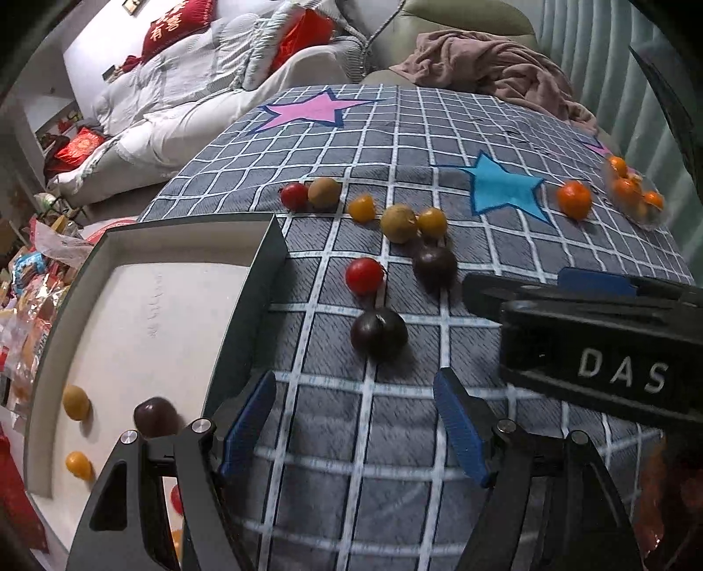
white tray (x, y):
(259, 281)
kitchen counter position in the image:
Not found.
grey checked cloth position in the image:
(439, 145)
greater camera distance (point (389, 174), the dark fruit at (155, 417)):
Point (389, 174).
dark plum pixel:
(378, 332)
